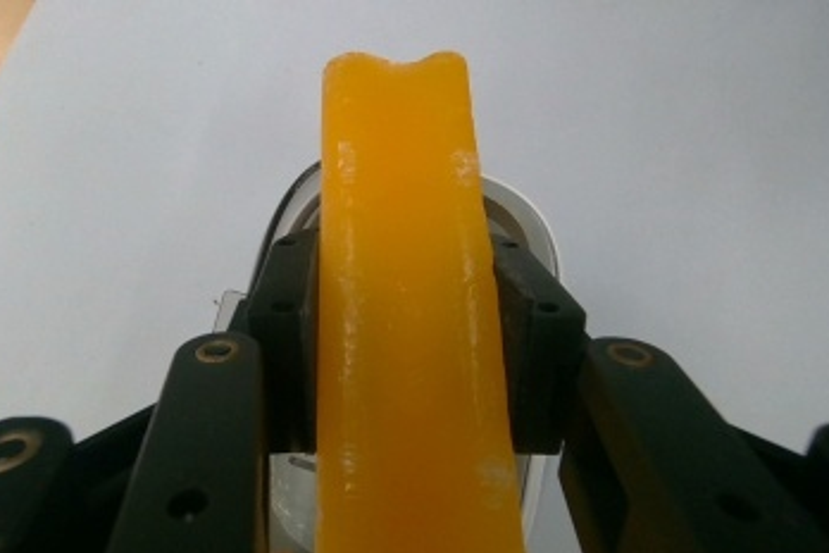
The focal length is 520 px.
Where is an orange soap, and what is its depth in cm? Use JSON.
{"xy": [418, 475], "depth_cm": 8.0}
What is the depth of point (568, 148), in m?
0.204
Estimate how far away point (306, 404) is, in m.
0.084
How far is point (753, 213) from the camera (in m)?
0.196
